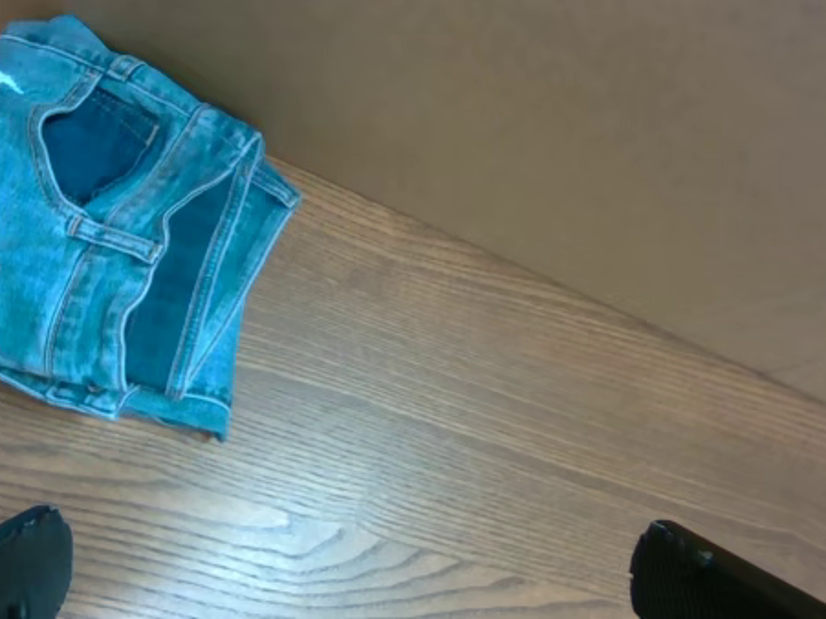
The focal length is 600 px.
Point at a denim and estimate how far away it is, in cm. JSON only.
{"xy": [86, 213], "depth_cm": 32.5}
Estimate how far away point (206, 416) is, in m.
0.35
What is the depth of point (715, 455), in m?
0.56
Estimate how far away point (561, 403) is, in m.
0.50
